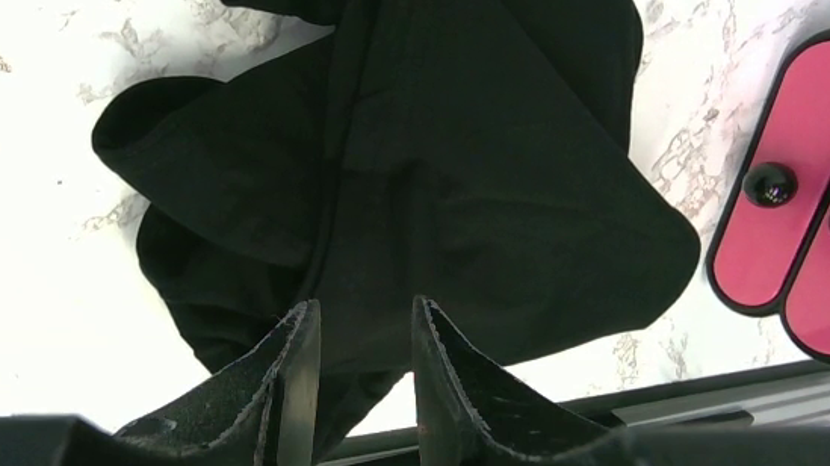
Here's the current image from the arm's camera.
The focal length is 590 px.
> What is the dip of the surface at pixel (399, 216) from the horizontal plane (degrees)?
20°
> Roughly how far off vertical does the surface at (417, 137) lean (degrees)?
64°
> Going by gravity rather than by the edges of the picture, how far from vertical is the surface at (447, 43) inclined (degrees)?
85°
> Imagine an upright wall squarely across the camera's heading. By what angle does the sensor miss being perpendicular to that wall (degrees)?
37°
